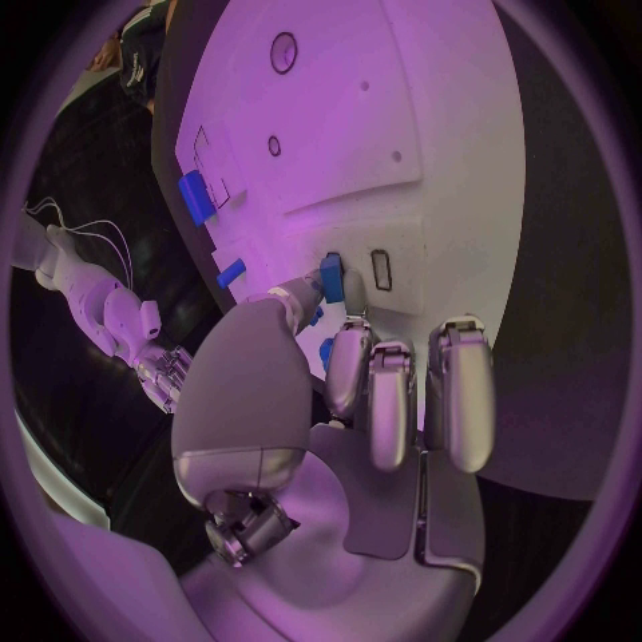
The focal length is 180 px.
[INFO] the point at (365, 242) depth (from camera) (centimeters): 11
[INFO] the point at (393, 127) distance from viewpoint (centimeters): 6
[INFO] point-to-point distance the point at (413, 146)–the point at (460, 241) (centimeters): 5
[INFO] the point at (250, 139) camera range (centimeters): 11
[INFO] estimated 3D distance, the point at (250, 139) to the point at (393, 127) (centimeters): 11
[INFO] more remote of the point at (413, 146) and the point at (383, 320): point at (383, 320)
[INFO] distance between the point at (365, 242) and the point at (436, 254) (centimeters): 4
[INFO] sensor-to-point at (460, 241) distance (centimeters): 8
